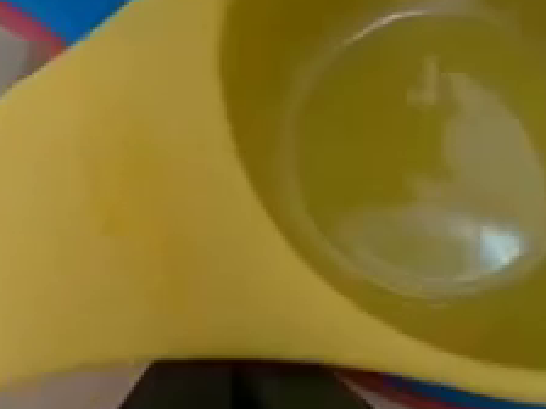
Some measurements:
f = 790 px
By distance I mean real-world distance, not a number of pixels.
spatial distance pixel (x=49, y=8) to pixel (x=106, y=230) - 0.035 m
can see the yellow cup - true
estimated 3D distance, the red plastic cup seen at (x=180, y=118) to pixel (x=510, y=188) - no red plastic cup visible
